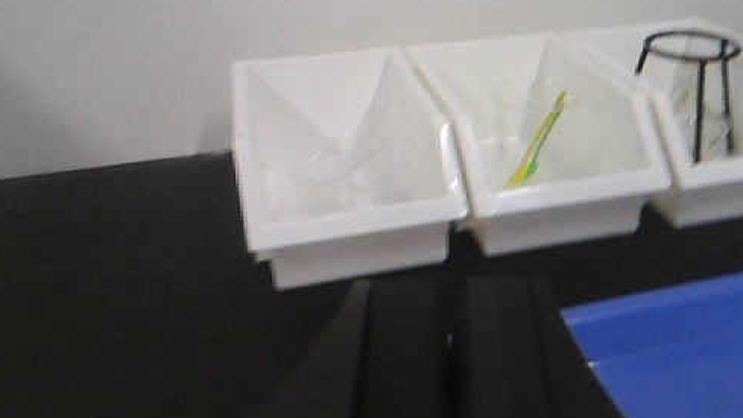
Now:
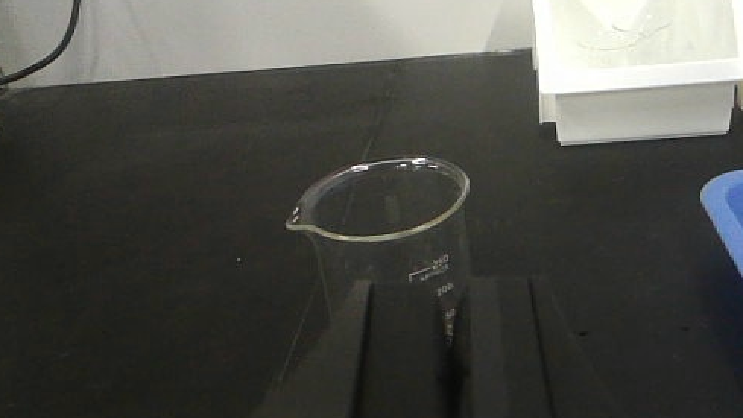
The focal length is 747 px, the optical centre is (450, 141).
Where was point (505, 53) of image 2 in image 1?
[220, 156]
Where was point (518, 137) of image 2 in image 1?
[232, 281]
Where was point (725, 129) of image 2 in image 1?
[444, 258]
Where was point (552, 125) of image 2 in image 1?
[267, 266]
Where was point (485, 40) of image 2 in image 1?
[196, 141]
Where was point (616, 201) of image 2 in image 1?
hidden
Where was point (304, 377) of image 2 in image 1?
on the gripper
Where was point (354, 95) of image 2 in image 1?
[36, 226]
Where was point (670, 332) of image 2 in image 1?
out of view
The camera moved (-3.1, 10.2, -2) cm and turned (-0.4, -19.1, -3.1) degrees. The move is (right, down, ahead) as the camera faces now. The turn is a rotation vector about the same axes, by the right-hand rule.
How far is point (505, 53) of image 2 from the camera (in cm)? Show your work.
In image 1: (220, 156)
Lens distortion: small
With the camera's turn undone = (220, 156) rotated by (0.4, 19.1, 3.1) degrees = (475, 145)
Parallax in y = 145 − 53 = 92 px
Pixels from centre = 145 − 141 = 4 px
Depth = (focal length × move down − pixels from centre × move ahead) / parallax = (747 × 10.2 − 4 × (-2)) / 92 = (7619.4 − (-8)) / 92 = 7627.4 / 92 = 82.9 cm
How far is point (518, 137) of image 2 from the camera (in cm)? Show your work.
In image 1: (232, 281)
Lens distortion: small
With the camera's turn undone = (232, 281) rotated by (0.4, 19.1, 3.1) degrees = (480, 265)
Parallax in y = 265 − 137 = 128 px
Pixels from centre = 265 − 141 = 124 px
Depth = (focal length × move down − pixels from centre × move ahead) / parallax = (747 × 10.2 − 124 × (-2)) / 128 = (7619.4 − (-248)) / 128 = 7867.4 / 128 = 61.5 cm
